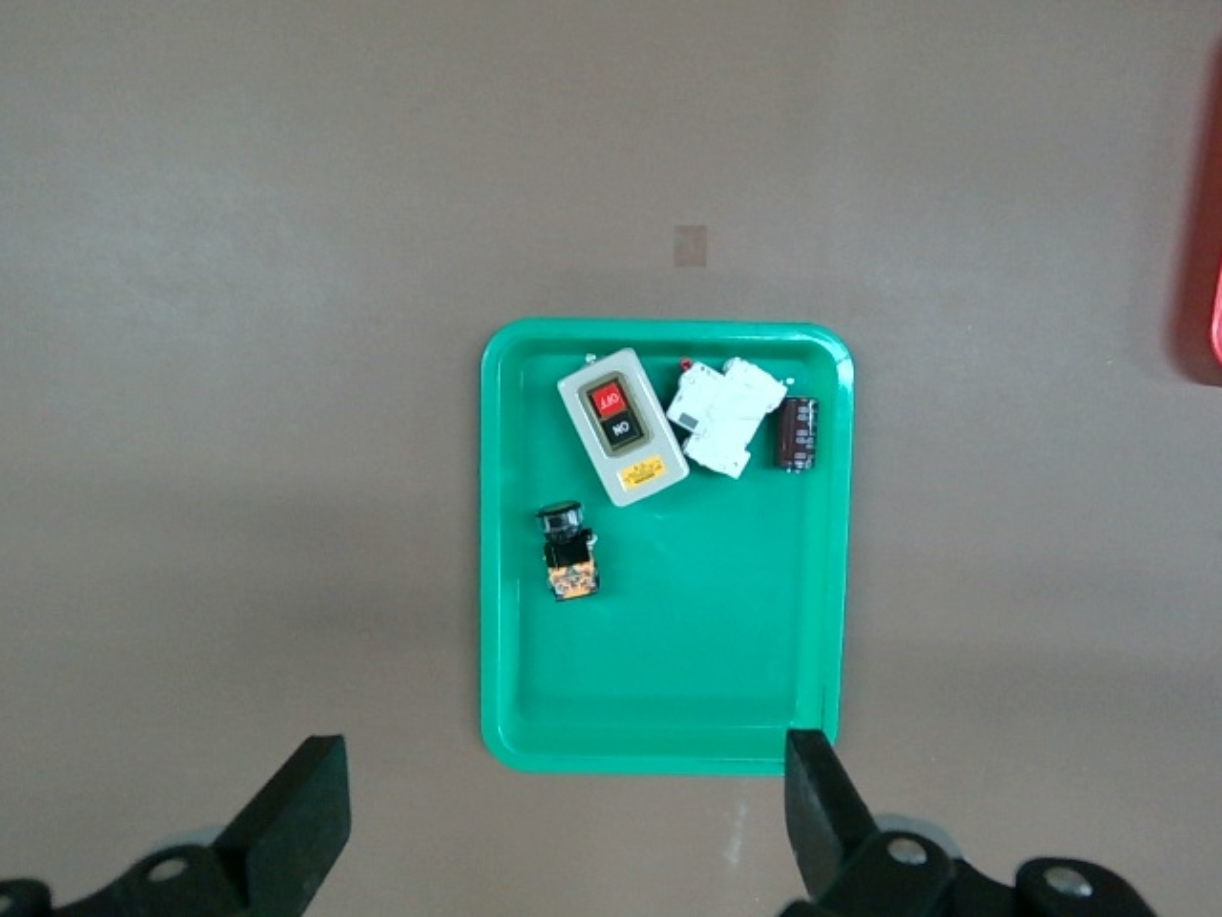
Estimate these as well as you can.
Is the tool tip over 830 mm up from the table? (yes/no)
no
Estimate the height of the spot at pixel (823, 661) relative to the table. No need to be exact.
25 mm
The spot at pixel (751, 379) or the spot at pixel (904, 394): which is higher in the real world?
the spot at pixel (751, 379)
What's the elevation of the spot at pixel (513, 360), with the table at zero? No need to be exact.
16 mm
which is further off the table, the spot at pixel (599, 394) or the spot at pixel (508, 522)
the spot at pixel (599, 394)
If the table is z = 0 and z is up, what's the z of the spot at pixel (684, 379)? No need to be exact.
35 mm
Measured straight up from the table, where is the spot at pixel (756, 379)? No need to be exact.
35 mm
